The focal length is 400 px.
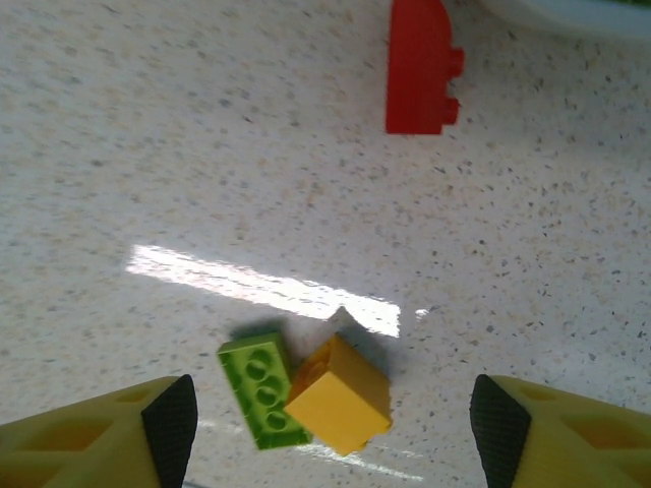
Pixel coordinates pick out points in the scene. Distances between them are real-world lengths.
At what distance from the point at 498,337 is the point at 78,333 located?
0.737 feet

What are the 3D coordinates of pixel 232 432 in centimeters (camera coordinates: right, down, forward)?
(-5.5, 10.8, 23.1)

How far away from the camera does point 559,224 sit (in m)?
0.171

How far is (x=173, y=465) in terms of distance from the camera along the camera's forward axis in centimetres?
8.1

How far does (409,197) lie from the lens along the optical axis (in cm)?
17.5

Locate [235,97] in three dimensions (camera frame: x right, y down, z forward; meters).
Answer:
(-0.039, -0.065, 0.171)

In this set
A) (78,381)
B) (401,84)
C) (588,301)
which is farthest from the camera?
(78,381)

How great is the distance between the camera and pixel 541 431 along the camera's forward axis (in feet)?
0.211

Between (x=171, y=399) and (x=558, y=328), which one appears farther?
(x=558, y=328)

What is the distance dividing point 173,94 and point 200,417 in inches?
6.91

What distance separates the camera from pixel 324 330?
7.95 inches

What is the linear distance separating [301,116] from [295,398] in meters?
0.125

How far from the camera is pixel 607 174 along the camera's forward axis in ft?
0.533

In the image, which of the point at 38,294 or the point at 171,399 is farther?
the point at 38,294

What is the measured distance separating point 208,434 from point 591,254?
22.4 centimetres

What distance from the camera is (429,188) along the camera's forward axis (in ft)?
0.568

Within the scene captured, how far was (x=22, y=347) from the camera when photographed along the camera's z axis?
230 mm

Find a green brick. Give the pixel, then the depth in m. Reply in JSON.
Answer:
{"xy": [265, 390], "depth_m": 0.208}
